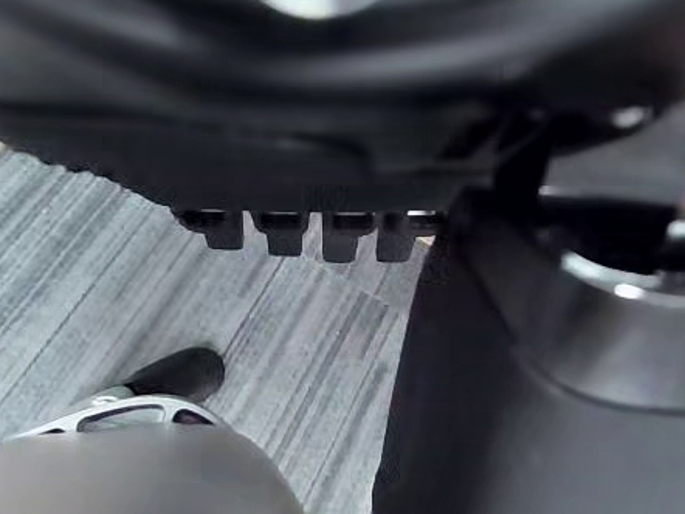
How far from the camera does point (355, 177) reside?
0.210 feet

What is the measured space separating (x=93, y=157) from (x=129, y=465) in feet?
0.22

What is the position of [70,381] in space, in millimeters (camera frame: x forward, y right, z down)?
(511, -314, 144)

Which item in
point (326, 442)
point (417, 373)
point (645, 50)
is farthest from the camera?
point (326, 442)

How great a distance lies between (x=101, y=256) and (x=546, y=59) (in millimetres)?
608

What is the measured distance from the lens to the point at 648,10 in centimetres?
3.8

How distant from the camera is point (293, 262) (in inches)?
24.63

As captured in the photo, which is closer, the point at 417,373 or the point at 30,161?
the point at 417,373

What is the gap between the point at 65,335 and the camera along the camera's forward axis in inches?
20.64

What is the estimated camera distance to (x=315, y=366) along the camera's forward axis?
23.30 inches

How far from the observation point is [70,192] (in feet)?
1.88

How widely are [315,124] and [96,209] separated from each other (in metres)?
0.61

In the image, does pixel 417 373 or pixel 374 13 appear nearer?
pixel 374 13

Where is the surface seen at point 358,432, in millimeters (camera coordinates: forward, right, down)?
(582, 21, 227)

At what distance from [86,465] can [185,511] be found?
0.03 metres

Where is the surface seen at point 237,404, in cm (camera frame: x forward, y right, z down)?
(55.2, -12.9, 18.3)

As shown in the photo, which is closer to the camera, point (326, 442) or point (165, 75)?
point (165, 75)

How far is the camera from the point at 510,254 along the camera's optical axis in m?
0.05

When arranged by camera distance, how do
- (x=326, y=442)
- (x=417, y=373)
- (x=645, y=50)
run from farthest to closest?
(x=326, y=442)
(x=417, y=373)
(x=645, y=50)

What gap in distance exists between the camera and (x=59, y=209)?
563 millimetres

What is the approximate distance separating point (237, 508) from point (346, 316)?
0.54m

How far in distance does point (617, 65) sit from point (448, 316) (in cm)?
3.1

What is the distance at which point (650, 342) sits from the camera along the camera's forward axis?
4.3 cm
